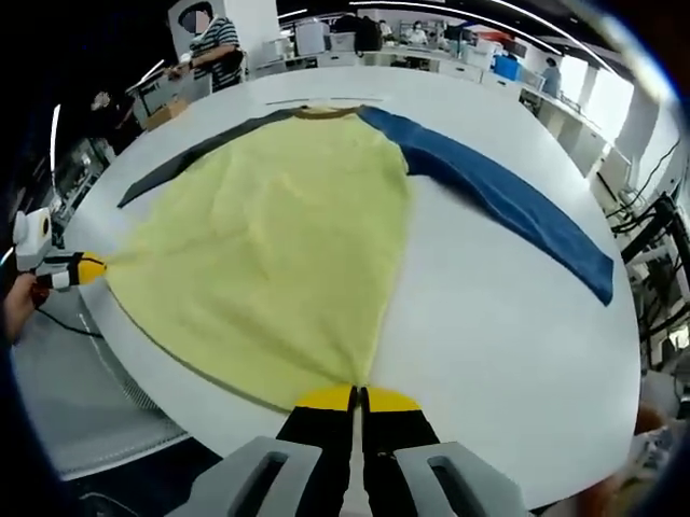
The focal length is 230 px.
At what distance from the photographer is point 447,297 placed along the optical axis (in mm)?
138

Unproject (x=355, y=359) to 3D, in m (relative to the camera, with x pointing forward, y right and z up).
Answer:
(0.123, 0.001, -0.045)

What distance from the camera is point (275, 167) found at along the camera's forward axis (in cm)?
22.4

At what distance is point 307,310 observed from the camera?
0.459 feet

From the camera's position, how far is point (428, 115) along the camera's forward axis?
308 mm

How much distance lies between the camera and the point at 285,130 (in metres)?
0.278

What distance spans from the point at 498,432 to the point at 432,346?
76 millimetres

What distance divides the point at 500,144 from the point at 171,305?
0.464m

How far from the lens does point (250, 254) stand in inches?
6.44

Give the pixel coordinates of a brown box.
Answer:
(164, 111)

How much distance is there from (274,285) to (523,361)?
17.7cm

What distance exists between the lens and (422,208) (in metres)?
0.182

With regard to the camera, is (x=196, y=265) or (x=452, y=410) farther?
(x=196, y=265)

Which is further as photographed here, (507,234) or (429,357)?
(507,234)

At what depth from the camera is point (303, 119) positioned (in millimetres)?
305

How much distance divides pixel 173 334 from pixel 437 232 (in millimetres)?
226

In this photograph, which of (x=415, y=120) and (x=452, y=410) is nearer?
(x=452, y=410)

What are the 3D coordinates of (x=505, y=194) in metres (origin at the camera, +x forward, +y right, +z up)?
(0.199, 0.167, 0.093)
